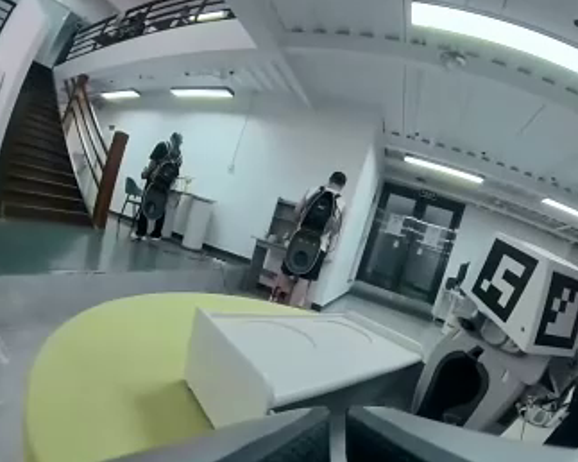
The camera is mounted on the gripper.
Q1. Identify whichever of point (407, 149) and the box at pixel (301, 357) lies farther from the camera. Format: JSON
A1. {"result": "point (407, 149)"}

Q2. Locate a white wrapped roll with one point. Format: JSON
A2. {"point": null}

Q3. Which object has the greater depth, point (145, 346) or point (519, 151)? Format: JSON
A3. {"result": "point (519, 151)"}

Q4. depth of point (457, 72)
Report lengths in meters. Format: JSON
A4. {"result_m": 2.03}

